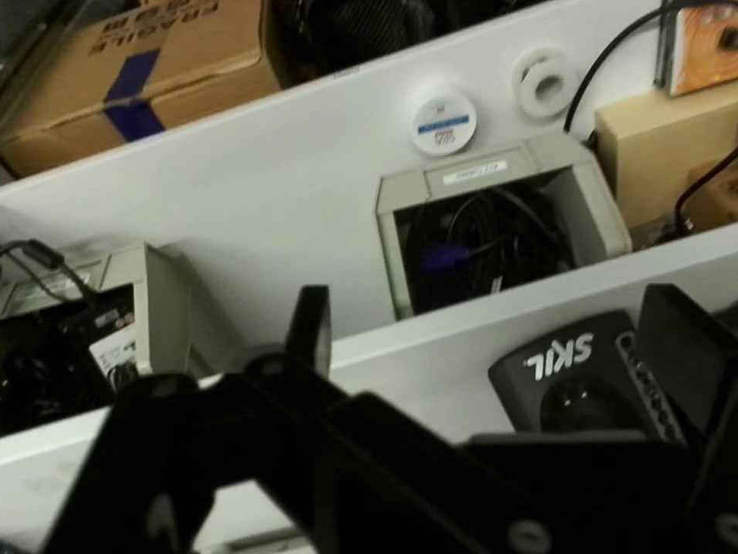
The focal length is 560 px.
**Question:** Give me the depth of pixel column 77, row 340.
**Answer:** I'd say 0.580m.

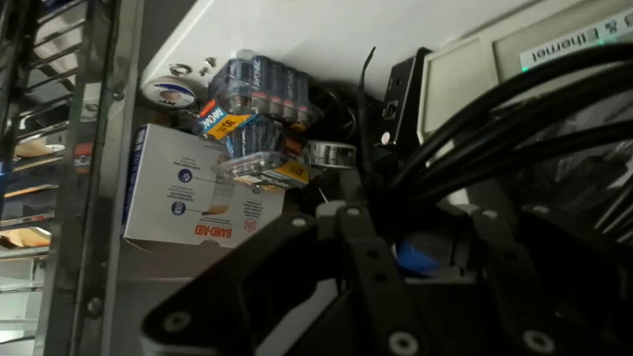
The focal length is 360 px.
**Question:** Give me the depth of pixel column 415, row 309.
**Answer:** I'd say 0.075m.

